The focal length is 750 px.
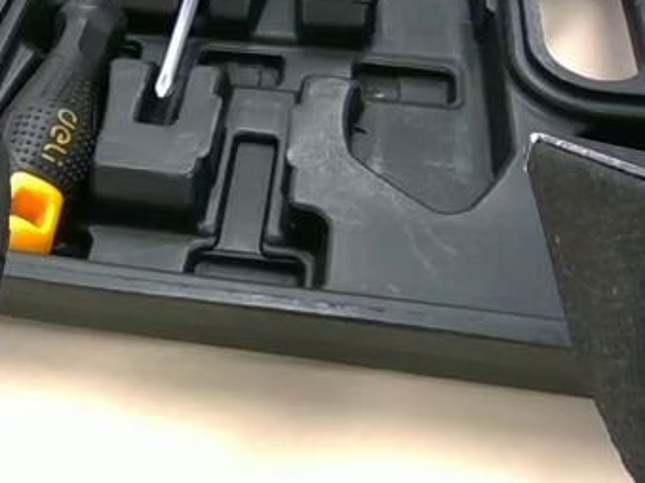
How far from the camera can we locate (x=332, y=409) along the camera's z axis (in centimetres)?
16.9

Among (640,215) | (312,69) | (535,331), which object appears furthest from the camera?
(312,69)

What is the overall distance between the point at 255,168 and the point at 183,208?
0.026 metres

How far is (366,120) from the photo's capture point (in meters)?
0.206

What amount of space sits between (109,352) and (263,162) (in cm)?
6.4

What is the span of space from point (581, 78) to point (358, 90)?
5.5cm

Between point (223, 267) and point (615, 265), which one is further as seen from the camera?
point (223, 267)

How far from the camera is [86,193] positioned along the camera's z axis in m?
0.183

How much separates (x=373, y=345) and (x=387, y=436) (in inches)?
0.88

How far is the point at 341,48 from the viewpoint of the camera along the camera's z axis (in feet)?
0.729

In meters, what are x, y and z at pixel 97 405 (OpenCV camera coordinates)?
(-0.051, 0.037, 0.166)

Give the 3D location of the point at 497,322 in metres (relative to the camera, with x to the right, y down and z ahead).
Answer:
(0.034, 0.016, 0.152)

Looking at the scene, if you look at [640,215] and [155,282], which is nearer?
[640,215]

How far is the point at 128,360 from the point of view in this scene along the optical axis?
0.572 feet

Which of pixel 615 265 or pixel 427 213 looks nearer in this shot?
pixel 615 265

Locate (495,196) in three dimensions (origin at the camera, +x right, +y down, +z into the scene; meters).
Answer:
(0.039, -0.011, 0.178)

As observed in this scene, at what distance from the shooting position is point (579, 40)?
23.3cm

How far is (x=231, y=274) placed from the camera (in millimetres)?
181

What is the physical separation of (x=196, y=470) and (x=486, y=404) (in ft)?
0.213

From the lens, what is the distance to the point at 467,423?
168 mm

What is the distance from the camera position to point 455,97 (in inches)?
8.52

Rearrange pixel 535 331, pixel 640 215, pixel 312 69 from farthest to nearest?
pixel 312 69
pixel 535 331
pixel 640 215

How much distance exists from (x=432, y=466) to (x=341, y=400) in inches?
0.93
